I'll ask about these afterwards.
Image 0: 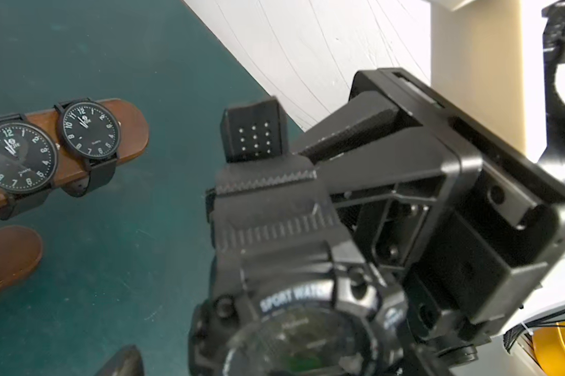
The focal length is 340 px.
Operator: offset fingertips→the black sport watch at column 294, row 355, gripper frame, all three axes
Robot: It's 0.5 cm right, 1.8 cm up and 1.0 cm back.
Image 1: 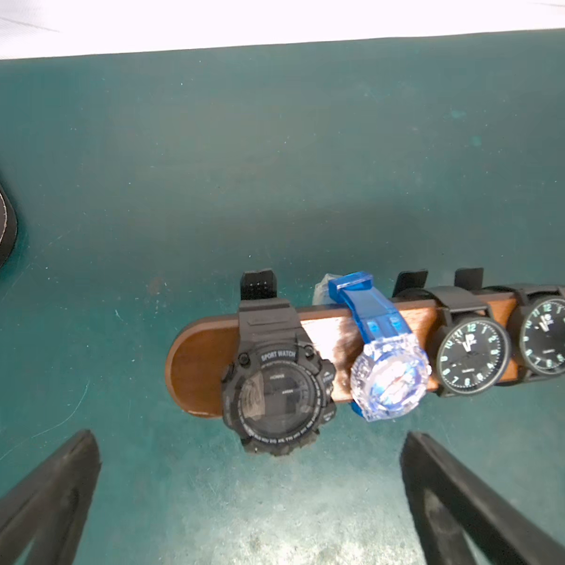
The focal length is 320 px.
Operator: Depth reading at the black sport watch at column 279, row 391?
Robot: I'd say 13.4 cm.
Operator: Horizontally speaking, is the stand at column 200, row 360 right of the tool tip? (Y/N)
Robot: N
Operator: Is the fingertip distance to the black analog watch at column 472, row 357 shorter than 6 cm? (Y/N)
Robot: N
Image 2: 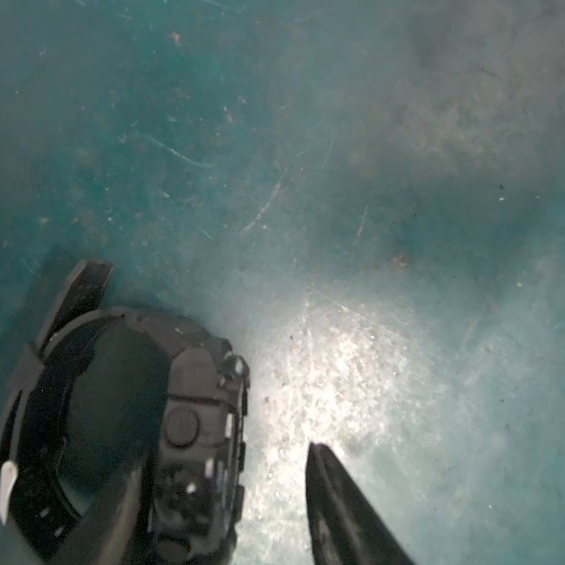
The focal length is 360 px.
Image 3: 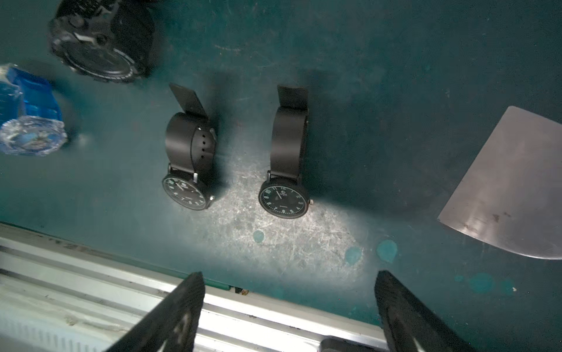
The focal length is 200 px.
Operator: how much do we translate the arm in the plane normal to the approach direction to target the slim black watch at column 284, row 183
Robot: Translate 0.3 cm left and 1.5 cm up.
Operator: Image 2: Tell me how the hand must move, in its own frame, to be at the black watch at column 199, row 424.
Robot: That's 0.6 cm left, 2.5 cm up and 0.9 cm back.
